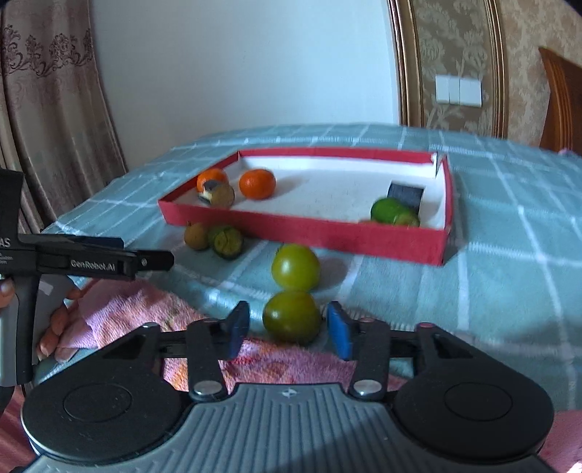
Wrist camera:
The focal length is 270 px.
How far back from the lens is point (344, 194)?
314 millimeters.

How far back from the lens is point (271, 320)?
150 millimeters.

How far back from the lens is point (182, 132)?
1022 millimeters.

How far back from the lens is point (381, 248)?
204 millimeters.

How far back from the lens is point (442, 102)?
693 millimeters.

How far back from the lens is point (317, 283)?
202 millimeters.

